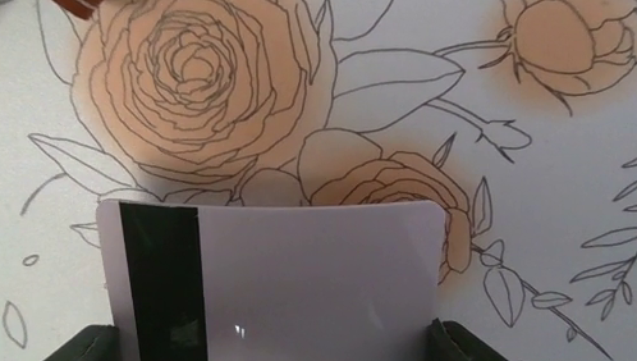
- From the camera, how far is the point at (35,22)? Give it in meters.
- approximately 0.082 meters
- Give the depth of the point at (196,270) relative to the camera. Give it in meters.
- approximately 0.085 meters
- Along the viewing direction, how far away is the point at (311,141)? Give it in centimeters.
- approximately 8.9 centimeters
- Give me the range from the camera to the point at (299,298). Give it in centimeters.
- approximately 8.8 centimeters
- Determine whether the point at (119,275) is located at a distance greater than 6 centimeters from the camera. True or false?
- true
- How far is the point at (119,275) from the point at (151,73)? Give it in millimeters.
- approximately 33 millimeters
